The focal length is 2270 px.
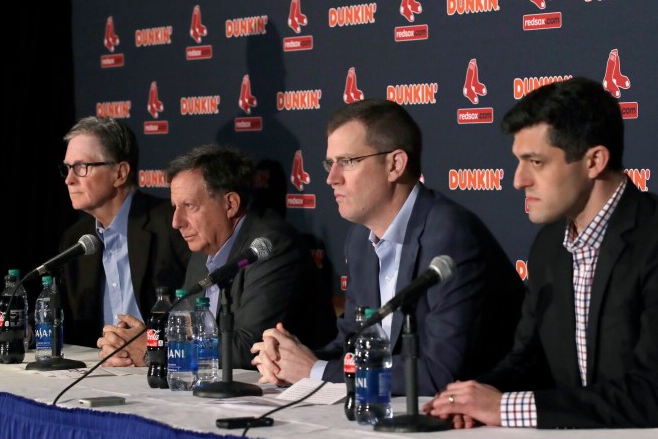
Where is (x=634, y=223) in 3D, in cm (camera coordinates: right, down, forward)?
(74, 1, 553)

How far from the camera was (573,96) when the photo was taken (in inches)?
223

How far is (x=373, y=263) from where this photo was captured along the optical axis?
704 cm

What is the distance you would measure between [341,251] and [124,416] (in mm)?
5240

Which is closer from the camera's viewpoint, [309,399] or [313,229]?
[309,399]

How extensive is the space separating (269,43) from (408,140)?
447cm

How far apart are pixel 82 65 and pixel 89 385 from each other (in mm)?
7126

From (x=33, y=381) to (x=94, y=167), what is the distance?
294 cm

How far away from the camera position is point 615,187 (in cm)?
575

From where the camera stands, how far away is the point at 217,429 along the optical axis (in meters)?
5.16

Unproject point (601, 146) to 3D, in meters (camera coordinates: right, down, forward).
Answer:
(0.68, -0.18, 5.65)

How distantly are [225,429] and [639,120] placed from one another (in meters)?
3.75

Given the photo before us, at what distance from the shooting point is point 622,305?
5.47 metres

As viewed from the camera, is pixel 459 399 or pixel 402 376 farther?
pixel 402 376

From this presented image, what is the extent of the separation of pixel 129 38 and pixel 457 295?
6.99 metres

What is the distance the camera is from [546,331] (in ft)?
19.5

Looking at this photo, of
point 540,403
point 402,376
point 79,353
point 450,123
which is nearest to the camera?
point 540,403

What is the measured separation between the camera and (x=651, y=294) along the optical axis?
5.34 metres

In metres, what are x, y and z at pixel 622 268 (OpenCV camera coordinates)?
(0.71, 0.12, 5.49)

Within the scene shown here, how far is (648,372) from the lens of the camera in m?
5.19

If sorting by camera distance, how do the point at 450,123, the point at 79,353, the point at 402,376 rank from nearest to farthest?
the point at 402,376 < the point at 79,353 < the point at 450,123

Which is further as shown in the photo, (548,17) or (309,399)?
(548,17)

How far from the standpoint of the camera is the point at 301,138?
11.1 metres
